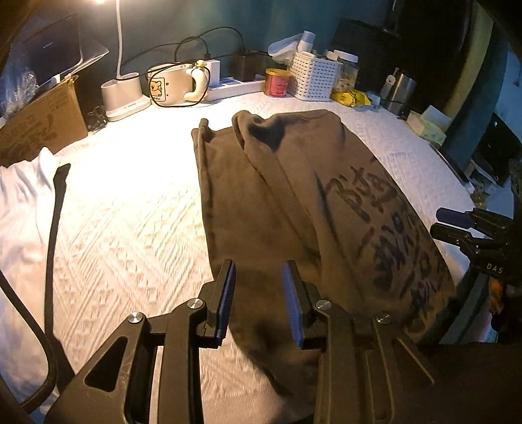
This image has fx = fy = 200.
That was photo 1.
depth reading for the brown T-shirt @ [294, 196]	7.6 inches
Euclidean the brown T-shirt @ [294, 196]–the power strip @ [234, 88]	12.5 inches
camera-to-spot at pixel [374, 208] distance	7.2 inches
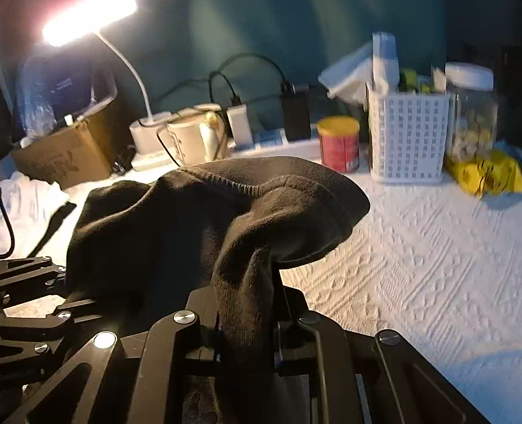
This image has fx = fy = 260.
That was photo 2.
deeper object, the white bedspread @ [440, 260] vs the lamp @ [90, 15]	The lamp
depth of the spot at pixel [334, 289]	8.2 inches
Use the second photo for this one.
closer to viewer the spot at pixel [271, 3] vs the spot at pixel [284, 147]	The spot at pixel [271, 3]
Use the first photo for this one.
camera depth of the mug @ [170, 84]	11.6 inches
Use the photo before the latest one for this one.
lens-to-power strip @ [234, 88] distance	14.3 inches
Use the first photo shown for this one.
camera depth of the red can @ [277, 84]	14.5 inches
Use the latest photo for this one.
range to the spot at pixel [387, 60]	9.6 inches
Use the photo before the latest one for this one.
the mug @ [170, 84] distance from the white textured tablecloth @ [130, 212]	10.8 inches
